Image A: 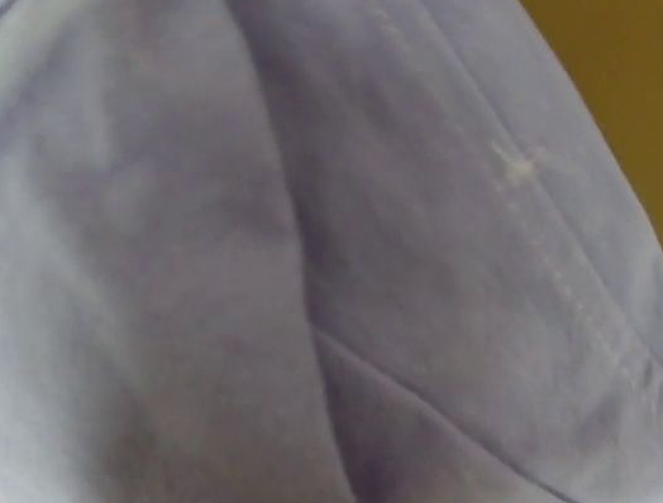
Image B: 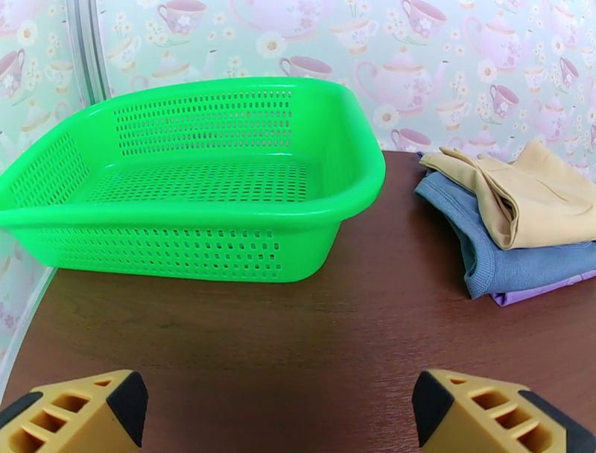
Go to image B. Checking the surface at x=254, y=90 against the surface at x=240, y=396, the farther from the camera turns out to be the surface at x=254, y=90.
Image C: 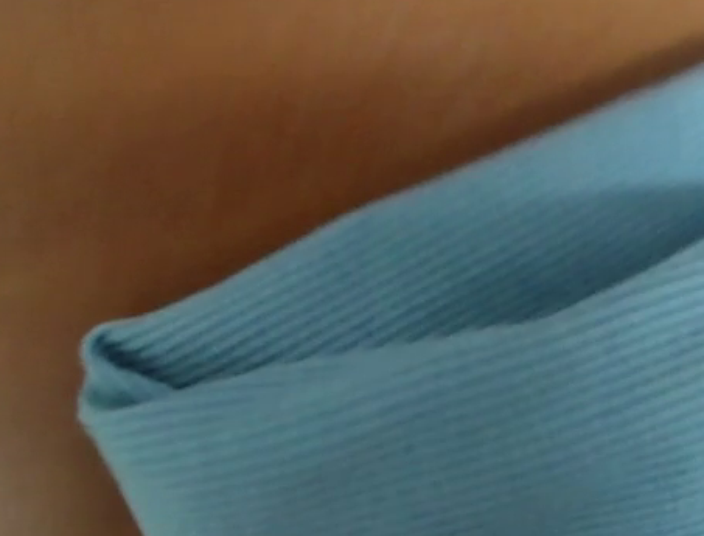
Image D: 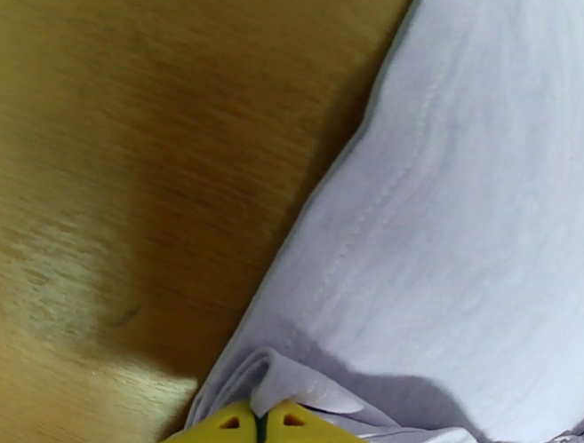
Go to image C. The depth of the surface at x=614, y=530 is 8.1 cm.
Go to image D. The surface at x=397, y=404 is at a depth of 12.1 cm.
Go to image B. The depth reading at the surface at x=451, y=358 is 18.4 cm.
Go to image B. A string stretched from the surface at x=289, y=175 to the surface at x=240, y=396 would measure 24.7 cm.
